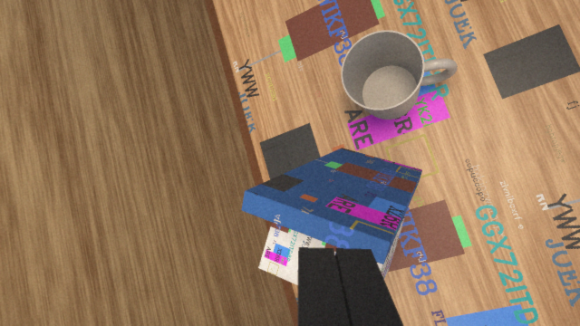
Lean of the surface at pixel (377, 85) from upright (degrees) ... 90
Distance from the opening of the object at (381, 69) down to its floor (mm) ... 82
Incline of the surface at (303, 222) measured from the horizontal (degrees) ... 14
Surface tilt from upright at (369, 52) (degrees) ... 5
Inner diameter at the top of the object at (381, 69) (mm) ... 77
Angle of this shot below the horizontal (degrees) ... 69
